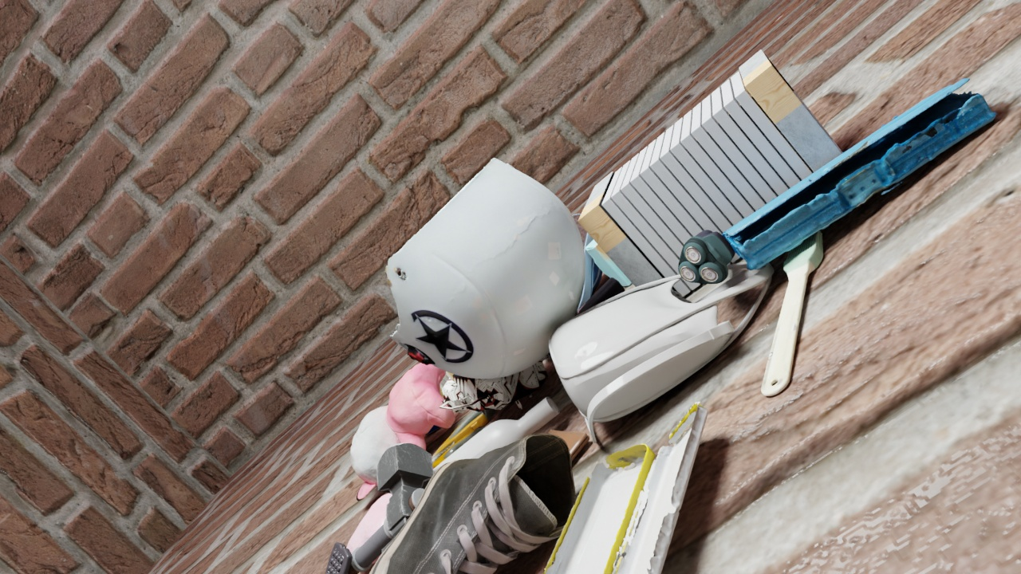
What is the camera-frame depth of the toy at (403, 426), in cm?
109.1
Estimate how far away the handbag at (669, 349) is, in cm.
68.1
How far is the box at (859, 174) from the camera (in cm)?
66.1
